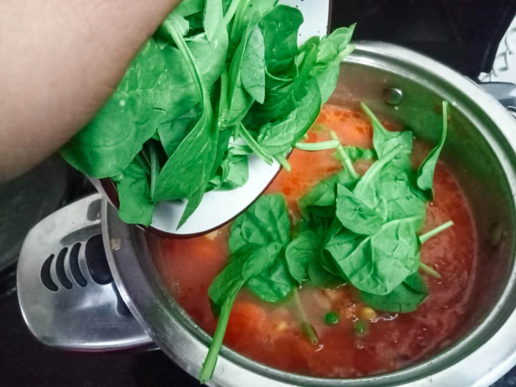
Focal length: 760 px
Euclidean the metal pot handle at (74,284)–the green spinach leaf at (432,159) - 216 mm.
